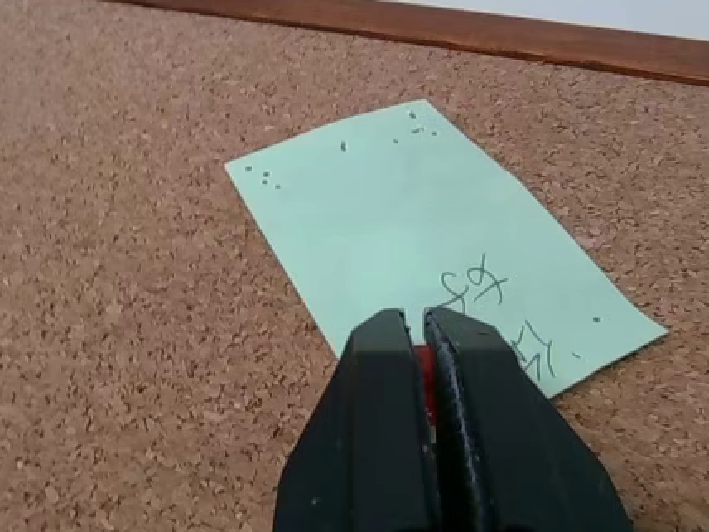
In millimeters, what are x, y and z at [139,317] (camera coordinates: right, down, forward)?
(-40, 10, 121)

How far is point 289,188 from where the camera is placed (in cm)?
14.0

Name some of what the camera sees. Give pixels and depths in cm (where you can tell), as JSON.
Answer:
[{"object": "green note", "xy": [439, 247], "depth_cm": 12.3}, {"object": "red pushpin", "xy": [423, 357]}]

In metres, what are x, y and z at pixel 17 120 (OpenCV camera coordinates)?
(-0.088, -0.038, 0.168)

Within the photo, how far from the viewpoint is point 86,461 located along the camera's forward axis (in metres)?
0.102

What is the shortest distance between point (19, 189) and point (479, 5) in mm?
150

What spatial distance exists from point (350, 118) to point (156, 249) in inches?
2.22

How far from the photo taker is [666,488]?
94 millimetres

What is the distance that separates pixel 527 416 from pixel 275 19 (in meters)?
0.157

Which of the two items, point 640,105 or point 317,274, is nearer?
point 317,274

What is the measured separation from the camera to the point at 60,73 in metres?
0.183

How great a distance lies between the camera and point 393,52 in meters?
0.179

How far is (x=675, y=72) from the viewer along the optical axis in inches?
6.31

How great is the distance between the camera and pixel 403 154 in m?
0.143

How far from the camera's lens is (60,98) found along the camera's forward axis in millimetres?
174

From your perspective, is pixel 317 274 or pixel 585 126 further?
pixel 585 126

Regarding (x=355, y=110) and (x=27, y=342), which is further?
(x=355, y=110)
